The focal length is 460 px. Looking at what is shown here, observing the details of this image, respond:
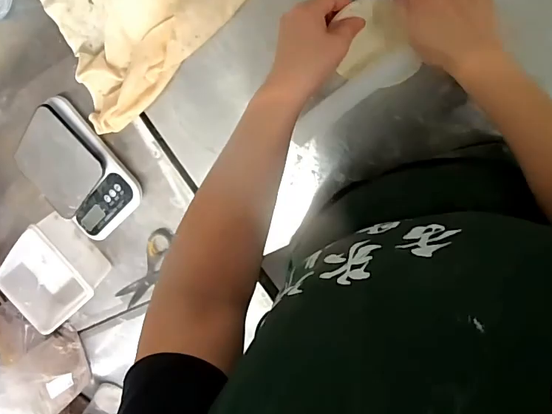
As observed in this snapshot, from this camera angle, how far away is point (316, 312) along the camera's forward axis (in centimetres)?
26.5

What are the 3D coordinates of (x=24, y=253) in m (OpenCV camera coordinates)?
(-0.471, 0.081, 0.755)

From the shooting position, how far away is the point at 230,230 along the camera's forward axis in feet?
1.174

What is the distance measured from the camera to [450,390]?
176 mm

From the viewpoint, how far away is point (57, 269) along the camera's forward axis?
2.532 feet

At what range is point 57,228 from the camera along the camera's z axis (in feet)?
2.100

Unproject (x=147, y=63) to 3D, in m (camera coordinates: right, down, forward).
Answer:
(-0.154, -0.175, 0.515)

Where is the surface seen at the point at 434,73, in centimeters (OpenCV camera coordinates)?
(17.3, -14.9, 46.5)

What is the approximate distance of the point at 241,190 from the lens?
0.363 m

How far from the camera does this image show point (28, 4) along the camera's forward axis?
51.7 centimetres

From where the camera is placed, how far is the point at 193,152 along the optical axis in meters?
0.583

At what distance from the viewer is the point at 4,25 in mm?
542
